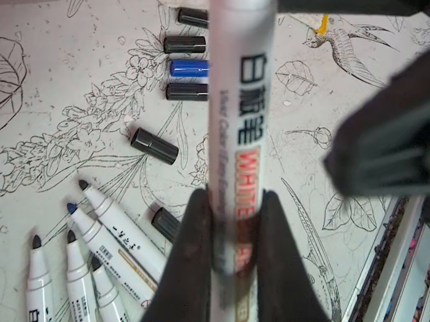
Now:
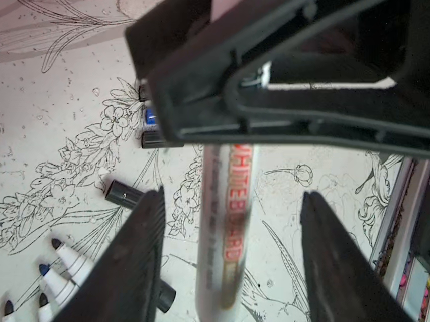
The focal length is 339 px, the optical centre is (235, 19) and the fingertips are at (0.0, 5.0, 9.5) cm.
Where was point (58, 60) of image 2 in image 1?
[83, 6]
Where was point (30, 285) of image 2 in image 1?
[58, 221]
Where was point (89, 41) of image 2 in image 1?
out of view
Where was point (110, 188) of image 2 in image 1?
[136, 135]
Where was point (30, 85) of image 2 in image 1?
[56, 28]
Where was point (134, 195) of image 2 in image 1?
[159, 144]
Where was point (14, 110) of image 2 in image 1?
[41, 52]
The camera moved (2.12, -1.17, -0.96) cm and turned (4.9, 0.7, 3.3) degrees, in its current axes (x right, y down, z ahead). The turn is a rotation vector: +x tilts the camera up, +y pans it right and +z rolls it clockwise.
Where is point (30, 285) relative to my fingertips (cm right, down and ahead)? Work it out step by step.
Same point in image 1: (58, 221)
Lens distortion: small
Corrected for the turn = (58, 221) rotated by (-4.9, -0.7, -3.3) degrees = (56, 275)
Shift in x = 56 - 30 = 26 px
Pixels from centre = 56 - 235 = -179 px
Depth = (focal length · move right - pixels from centre · move ahead) / shift = (339 · 2.12 - (-179) · (-0.96)) / 26 = (718.68 - 171.84) / 26 = 546.84 / 26 = 21.0 cm
Right of the camera ≈ -12.7 cm
Down from the camera ≈ 15.5 cm
From the fingertips = (right, down, depth) - fingertips = (-12.7, 15.5, 21.0) - (0.0, 5.0, 9.5) = (-12.7, 10.5, 11.5) cm
Between the fingers? no
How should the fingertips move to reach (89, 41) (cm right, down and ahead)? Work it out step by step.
Same point in image 1: out of view, so can't triangulate
Depth ≈ 29.1 cm
Right of the camera = (x - centre x) · depth / focal length = (89 - 235) · 29.1 / 339 = -12.5 cm
Down from the camera = (y - centre y) · depth / focal length = (41 - 19) · 29.1 / 339 = 1.9 cm
From the fingertips = (right, down, depth) - fingertips = (-12.5, 1.9, 29.1) - (0.0, 5.0, 9.5) = (-12.5, -3.1, 19.6) cm
Between the fingers? no
